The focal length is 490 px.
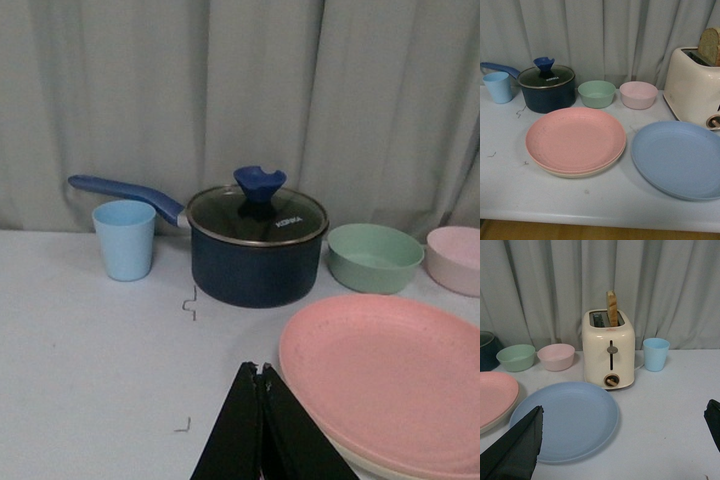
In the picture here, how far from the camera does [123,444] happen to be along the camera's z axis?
15.07 inches

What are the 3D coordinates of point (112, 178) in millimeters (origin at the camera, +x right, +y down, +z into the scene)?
(-168, -80, 633)

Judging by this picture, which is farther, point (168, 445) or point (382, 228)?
point (382, 228)

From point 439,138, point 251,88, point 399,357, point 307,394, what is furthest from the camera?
point 439,138

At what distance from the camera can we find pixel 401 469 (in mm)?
345

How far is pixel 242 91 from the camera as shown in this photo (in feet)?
1.923

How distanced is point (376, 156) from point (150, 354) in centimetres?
37.9

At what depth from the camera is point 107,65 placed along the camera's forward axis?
55.7 cm

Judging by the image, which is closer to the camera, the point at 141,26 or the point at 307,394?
the point at 307,394

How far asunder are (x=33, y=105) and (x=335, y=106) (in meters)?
0.362

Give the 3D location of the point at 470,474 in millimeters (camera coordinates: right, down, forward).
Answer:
(161, 164, 341)

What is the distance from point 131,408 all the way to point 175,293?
0.186 m

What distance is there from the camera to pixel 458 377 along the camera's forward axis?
0.470m

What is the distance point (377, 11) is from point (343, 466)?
56.0 cm

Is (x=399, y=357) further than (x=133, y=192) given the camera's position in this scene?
No

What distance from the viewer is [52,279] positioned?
59.1 cm

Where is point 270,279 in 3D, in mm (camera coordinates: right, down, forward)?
(33, 44, 543)

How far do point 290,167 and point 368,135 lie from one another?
10.2 cm

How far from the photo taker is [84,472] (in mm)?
358

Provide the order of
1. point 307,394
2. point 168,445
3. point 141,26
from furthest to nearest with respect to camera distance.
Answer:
point 141,26, point 307,394, point 168,445

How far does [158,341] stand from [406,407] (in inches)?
9.64

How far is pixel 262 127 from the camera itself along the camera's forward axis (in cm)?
61.4

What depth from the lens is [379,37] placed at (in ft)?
1.820
